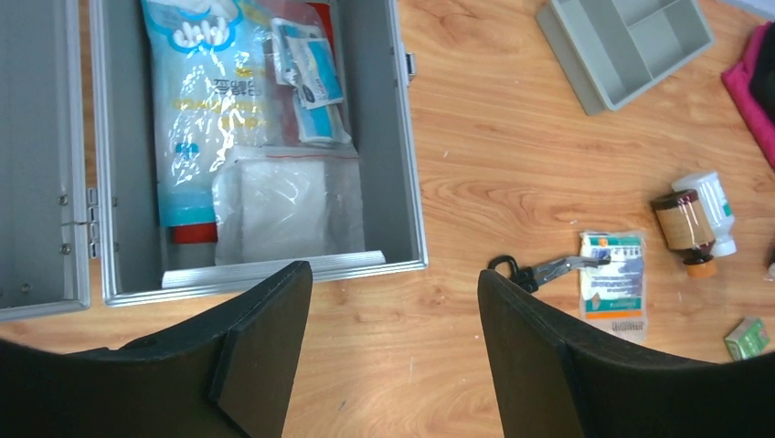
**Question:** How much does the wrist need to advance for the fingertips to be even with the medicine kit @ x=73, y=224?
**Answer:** 2.2 cm

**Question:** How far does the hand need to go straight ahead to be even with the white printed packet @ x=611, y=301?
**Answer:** 13.1 cm

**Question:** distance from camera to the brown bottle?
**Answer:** 43.8 cm

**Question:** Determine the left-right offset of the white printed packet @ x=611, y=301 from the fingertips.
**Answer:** right 23.4 cm

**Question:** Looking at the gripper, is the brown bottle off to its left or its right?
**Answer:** right

